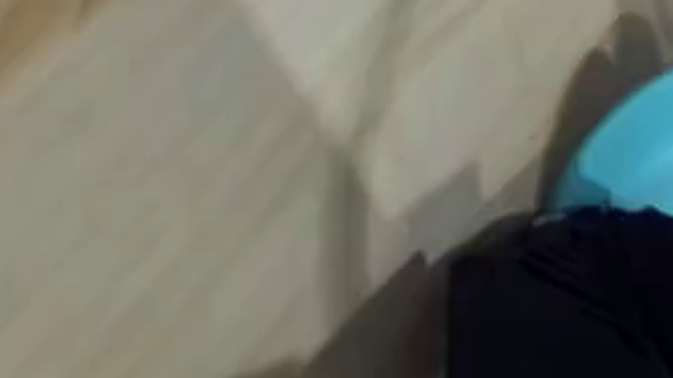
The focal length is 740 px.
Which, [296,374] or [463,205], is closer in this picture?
[296,374]

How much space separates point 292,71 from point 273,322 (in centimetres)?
4.3

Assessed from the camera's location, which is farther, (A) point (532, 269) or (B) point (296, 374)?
(A) point (532, 269)

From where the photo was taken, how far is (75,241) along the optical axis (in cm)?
9.7

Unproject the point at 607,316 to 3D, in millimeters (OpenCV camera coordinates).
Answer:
(54, 26, 142)

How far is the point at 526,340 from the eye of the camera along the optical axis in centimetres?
13.8

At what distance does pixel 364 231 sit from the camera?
0.460 feet

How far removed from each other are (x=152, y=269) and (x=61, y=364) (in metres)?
0.016

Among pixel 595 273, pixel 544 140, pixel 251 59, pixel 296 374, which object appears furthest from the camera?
pixel 544 140

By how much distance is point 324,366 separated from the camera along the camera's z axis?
141mm

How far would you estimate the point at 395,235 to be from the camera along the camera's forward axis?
14.8 centimetres

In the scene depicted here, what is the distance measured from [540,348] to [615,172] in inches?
2.81

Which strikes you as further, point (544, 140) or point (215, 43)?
point (544, 140)

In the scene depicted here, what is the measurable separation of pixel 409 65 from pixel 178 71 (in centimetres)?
5.1

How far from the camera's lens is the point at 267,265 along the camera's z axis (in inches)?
4.87

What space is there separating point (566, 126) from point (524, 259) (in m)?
0.037

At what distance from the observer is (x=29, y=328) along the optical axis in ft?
0.315

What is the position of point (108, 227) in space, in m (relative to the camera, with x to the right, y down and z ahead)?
(-0.029, 0.005, 0.100)

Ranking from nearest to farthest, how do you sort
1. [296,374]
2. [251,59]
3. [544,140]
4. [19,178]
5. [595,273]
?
[19,178] → [251,59] → [296,374] → [595,273] → [544,140]

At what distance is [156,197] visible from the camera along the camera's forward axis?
0.104 m

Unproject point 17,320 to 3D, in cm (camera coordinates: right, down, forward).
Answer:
(-3.8, 1.6, 9.5)

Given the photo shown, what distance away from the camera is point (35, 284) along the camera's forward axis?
9.5 cm

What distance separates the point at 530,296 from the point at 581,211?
0.042 metres
